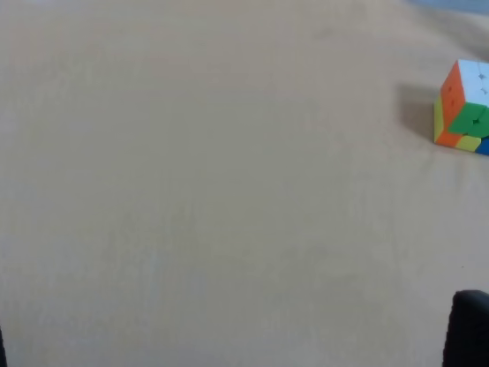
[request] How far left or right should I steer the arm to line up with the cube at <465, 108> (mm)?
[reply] Right 211 mm.
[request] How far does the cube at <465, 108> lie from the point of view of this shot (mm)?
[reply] Approx. 446 mm.
